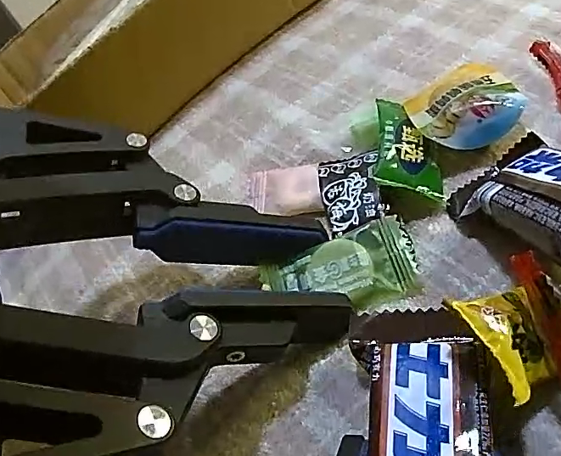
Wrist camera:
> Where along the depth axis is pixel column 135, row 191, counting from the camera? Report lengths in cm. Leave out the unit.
15.0
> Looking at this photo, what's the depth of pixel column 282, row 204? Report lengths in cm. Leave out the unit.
19.2
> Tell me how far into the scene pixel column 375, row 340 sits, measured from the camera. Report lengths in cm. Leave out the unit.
13.0
